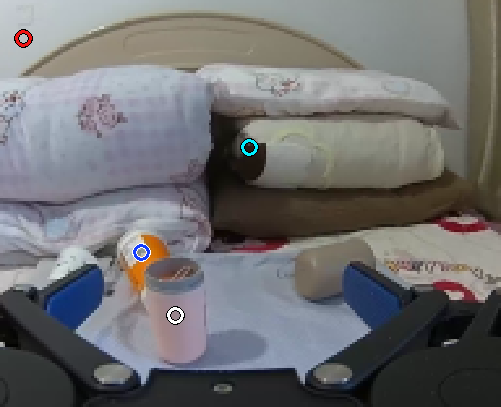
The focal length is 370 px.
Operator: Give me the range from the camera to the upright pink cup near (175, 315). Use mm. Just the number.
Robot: 360
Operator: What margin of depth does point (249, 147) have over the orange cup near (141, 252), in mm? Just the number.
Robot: 227
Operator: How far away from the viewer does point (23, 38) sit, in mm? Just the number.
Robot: 1042
